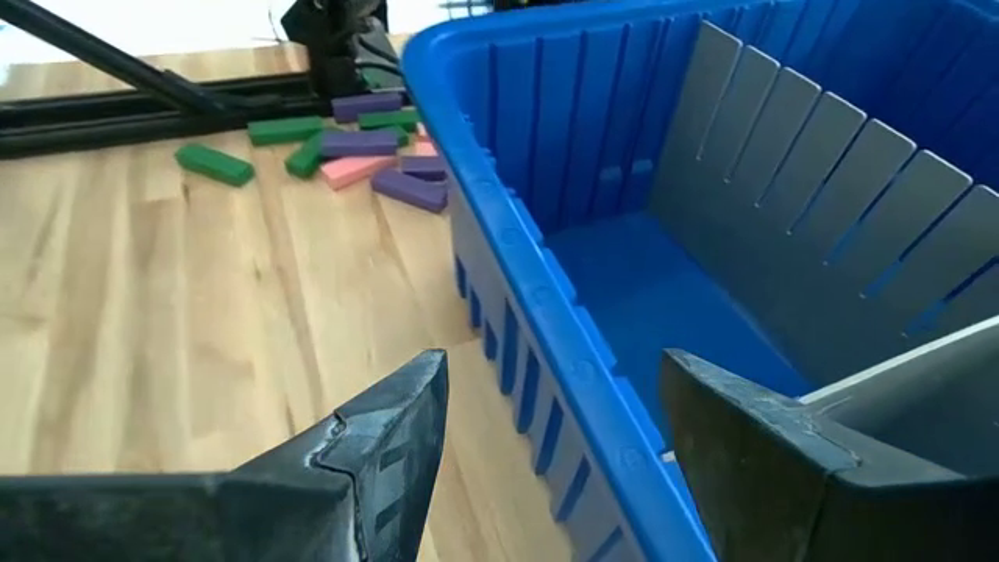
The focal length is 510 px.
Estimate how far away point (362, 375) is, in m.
0.374
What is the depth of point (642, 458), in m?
0.147
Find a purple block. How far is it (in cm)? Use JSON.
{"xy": [351, 106], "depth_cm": 55.4}
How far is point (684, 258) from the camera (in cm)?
46.5
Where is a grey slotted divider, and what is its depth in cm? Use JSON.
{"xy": [799, 194], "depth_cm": 34.0}
